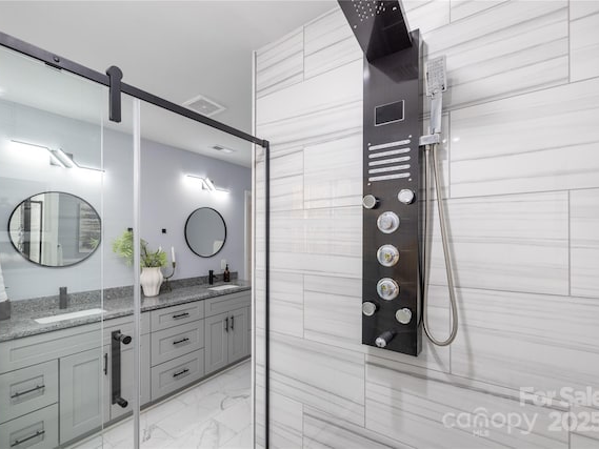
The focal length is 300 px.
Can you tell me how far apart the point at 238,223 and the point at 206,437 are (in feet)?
4.96

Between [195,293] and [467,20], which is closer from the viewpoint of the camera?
[467,20]

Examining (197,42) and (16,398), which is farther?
(197,42)

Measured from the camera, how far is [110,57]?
5.42ft

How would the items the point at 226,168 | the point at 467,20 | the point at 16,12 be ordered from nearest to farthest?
the point at 467,20, the point at 16,12, the point at 226,168

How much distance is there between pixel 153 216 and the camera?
1.59m

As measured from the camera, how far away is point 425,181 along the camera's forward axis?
1.12 meters

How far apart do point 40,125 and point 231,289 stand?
5.03ft

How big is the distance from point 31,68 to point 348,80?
1.12m

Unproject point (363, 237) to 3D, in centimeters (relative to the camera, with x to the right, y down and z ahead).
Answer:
(26, 5, 122)

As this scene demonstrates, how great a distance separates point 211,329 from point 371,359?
1375mm

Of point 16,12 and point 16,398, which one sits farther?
point 16,12

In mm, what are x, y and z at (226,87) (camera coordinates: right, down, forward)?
(-496, -931, 2028)

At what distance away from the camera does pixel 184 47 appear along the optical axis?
160cm

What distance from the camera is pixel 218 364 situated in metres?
2.29

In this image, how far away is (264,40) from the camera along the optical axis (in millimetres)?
1593

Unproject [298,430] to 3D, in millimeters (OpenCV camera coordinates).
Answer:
(-7, 1004, 1460)

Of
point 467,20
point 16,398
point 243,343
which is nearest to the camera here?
point 16,398

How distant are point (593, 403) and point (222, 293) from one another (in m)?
1.90

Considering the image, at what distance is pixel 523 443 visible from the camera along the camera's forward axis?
96 cm

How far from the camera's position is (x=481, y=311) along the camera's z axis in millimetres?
1025

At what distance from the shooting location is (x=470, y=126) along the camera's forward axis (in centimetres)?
105

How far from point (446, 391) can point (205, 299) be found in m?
1.58
